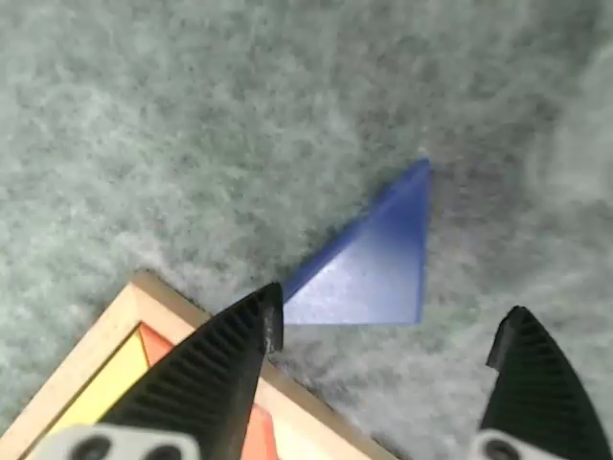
The distance between the lens and the purple triangle located at (374, 268) is 12.4cm.
The spot at (317, 426) appears at a camera distance of 14.5cm.
The camera depth at the spot at (530, 212) is 11.9cm.
Judging by eye, the spot at (392, 435) is 15.4cm from the camera.
